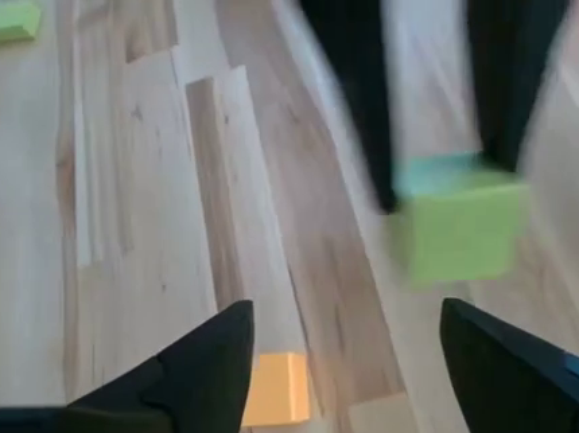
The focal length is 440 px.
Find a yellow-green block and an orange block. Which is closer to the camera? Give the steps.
Yellow-green block: pixel (4, 22), depth ≈ 34.9 cm
Orange block: pixel (278, 402), depth ≈ 19.0 cm
Compare the depths: 19.0 < 34.9
Closer: orange block
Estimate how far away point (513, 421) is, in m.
0.074
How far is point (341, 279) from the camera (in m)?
0.233
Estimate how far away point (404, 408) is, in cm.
20.7
